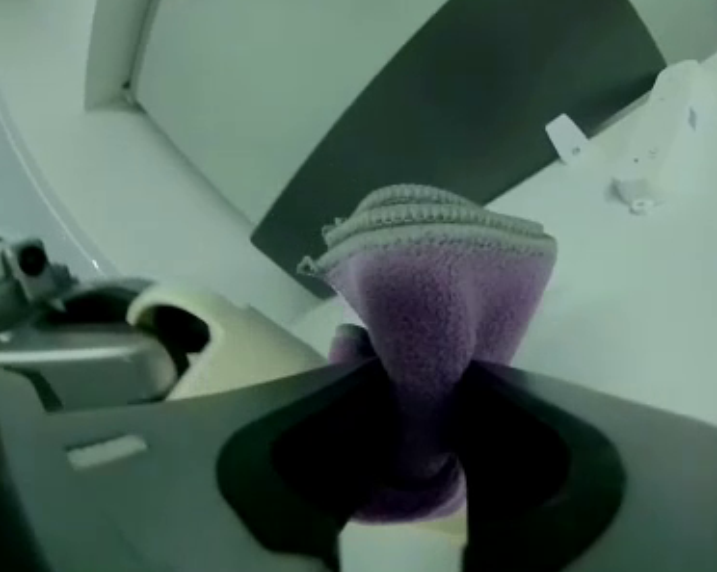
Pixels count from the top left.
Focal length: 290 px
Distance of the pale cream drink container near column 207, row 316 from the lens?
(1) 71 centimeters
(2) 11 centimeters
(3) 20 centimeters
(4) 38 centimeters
(2) 11 centimeters

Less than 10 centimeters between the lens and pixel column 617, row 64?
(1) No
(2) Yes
(1) No

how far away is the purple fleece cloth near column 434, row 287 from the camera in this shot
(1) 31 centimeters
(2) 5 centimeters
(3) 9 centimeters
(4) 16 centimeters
(3) 9 centimeters

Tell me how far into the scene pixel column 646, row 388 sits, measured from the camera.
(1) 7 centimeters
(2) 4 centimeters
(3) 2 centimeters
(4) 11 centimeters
(4) 11 centimeters

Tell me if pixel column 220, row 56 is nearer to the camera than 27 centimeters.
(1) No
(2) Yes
(1) No

